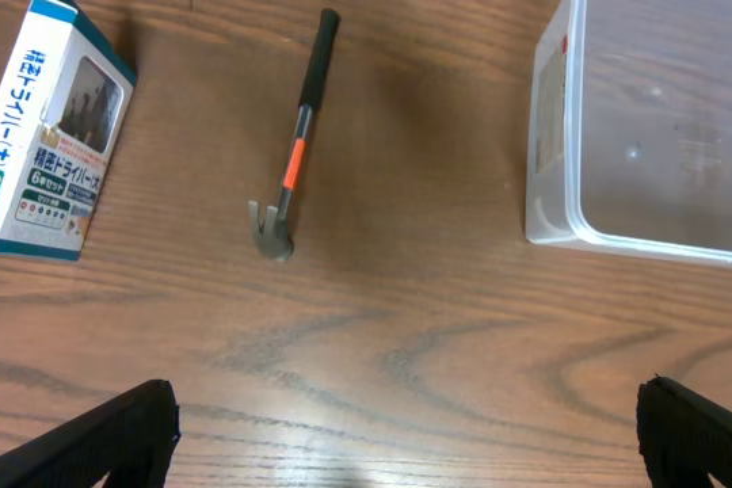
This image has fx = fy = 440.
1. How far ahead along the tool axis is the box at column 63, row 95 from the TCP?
17 cm
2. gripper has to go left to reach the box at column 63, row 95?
Yep
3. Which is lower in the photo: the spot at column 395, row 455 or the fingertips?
The spot at column 395, row 455
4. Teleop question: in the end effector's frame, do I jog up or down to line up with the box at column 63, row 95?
Up
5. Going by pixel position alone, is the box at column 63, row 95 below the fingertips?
Nope
